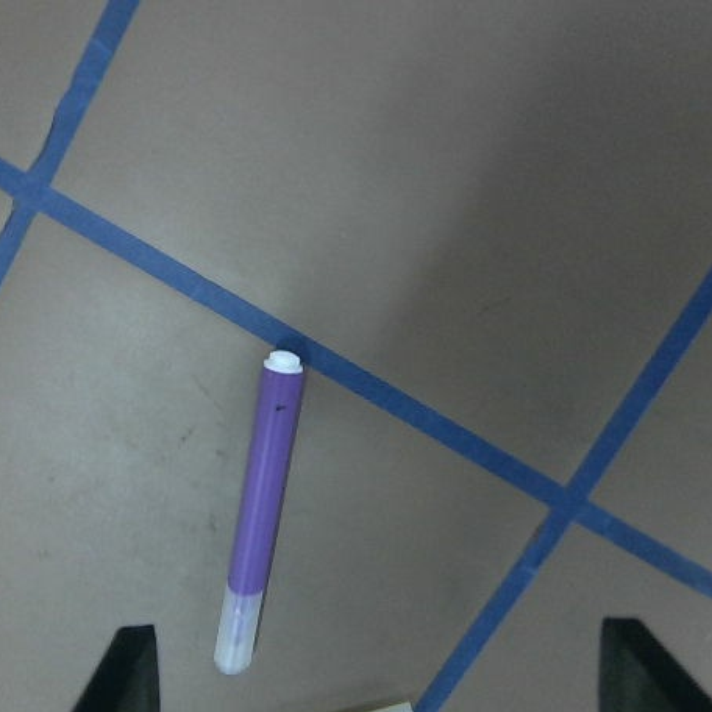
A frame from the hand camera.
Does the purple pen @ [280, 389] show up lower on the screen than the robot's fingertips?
no

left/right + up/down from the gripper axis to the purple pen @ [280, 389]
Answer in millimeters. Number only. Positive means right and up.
[-28, 40]

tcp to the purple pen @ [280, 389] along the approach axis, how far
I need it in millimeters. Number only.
117

